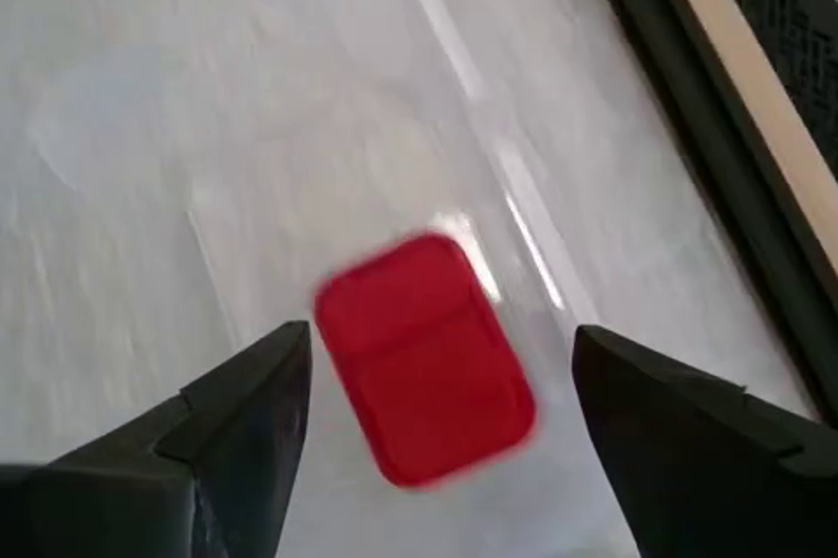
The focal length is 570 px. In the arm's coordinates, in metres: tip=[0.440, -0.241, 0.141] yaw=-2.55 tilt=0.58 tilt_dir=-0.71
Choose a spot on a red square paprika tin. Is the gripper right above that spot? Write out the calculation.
Red square paprika tin: at (422, 357)
Going straight down, the gripper lands at: (460, 352)
Gap right in the image ≈ -0.011 m
Gap up in the image ≈ -0.001 m
Image right, in the arm's axes = (cos(yaw), sin(yaw)) = (cos(-2.55), sin(-2.55)) = (-0.830, -0.558)
Image up, in the arm's axes = (-sin(yaw), cos(yaw)) = (0.558, -0.830)
Move = gap right * image right + gap up * image up = -0.011 * (-0.830, -0.558) + (-0.001) * (0.558, -0.830) = (0.009, 0.007) m
Goal = tip + move = (0.440, -0.241) + (0.009, 0.007) = (0.449, -0.234) m
Length of the move = sqrt(0.009^2 + 0.007^2) = 0.011 m
Lined up (within 0.02 m)? 0.011 < 0.02, so yes
